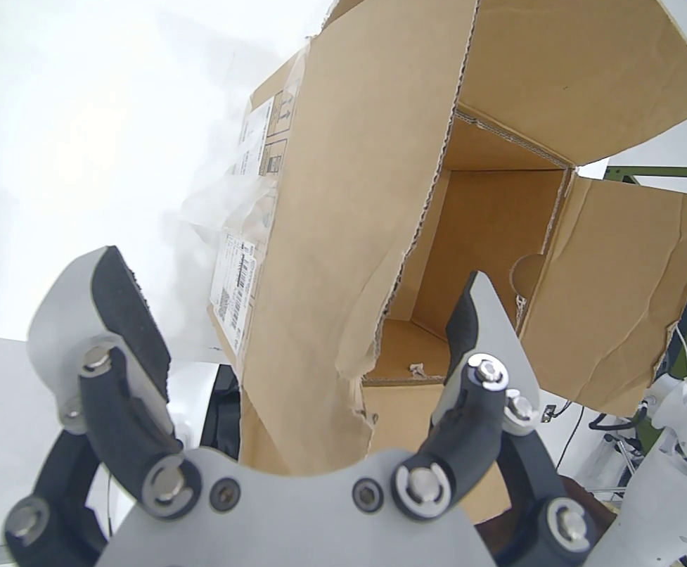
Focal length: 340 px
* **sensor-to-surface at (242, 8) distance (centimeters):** 30.0
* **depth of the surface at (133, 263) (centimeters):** 31.1
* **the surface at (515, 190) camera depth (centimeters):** 40.7
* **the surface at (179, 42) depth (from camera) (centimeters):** 28.1
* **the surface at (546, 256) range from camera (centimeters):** 38.1
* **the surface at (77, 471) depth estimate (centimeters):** 7.1
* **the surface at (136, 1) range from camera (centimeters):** 25.4
